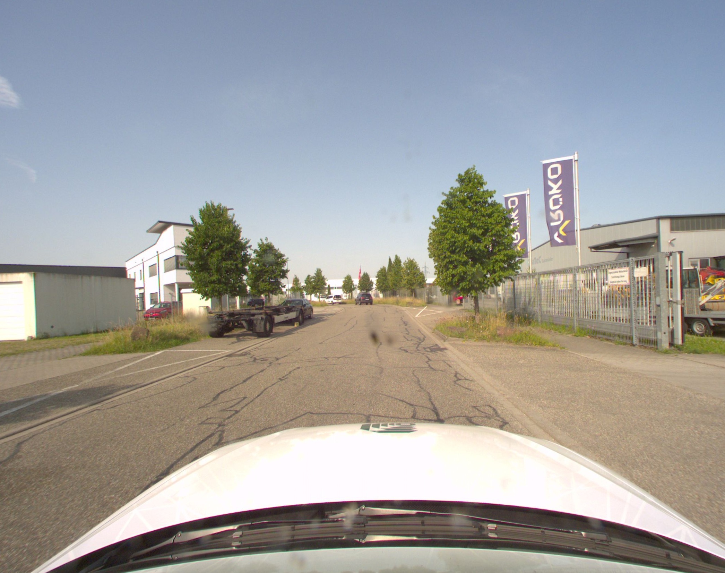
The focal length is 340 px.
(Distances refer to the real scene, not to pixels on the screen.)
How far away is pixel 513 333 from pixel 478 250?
291 cm

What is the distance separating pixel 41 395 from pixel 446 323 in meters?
10.9

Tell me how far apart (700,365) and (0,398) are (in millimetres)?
12393

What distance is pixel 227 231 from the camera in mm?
16416

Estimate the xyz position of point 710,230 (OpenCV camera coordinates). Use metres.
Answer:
(33.80, -5.42, 30.67)

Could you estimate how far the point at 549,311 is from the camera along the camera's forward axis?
12403mm

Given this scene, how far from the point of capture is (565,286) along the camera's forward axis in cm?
1125

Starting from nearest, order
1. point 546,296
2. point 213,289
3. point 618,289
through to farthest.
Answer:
point 618,289
point 546,296
point 213,289

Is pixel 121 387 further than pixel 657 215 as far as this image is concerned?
No

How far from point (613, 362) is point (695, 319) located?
5.14 meters

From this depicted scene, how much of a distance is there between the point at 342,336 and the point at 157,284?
41.1 metres

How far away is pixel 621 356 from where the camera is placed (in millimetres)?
6662

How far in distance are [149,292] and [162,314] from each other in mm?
28504

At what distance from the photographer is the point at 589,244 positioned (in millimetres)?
42467

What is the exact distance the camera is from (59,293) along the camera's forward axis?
1726 centimetres

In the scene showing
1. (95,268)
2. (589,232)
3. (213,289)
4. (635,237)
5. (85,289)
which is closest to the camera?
(213,289)

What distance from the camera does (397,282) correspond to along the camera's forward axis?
44.3m

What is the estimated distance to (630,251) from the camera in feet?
115

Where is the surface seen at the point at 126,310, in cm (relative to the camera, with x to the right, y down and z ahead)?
(-1424, 148, 2138)

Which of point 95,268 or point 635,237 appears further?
point 95,268

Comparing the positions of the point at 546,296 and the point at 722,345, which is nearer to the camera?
the point at 722,345

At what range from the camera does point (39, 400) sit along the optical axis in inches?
235

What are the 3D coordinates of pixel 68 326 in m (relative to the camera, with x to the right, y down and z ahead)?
(-14.48, 1.97, 17.59)
